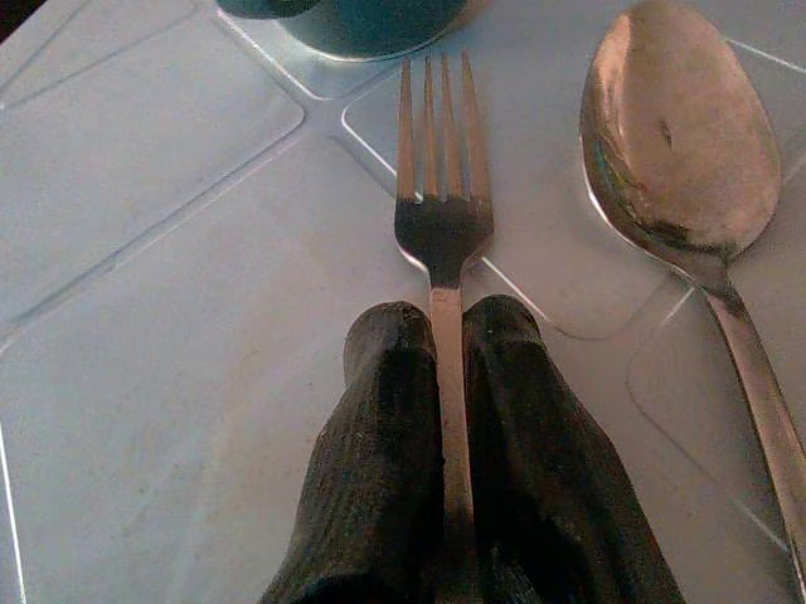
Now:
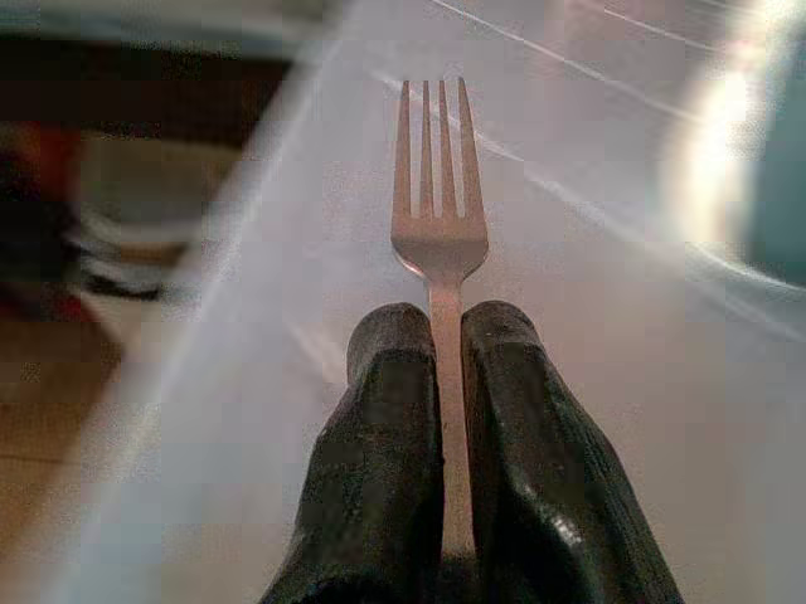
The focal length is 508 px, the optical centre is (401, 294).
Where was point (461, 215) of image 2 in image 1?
moved
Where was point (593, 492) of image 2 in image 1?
on the gripper
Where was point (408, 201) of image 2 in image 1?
moved
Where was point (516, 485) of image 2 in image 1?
on the gripper
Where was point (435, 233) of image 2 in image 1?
moved
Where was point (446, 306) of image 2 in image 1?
moved
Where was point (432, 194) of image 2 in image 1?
moved
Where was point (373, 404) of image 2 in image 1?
on the gripper
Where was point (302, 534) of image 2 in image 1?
on the gripper
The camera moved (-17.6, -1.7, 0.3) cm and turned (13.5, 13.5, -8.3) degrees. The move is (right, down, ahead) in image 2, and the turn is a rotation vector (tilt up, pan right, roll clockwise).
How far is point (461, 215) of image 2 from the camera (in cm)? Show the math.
In image 1: it moved, so can't triangulate
Depth ≈ 12.5 cm
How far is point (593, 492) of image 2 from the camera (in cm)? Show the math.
In image 1: it moves with the camera, so can't triangulate
Depth ≈ 5.9 cm
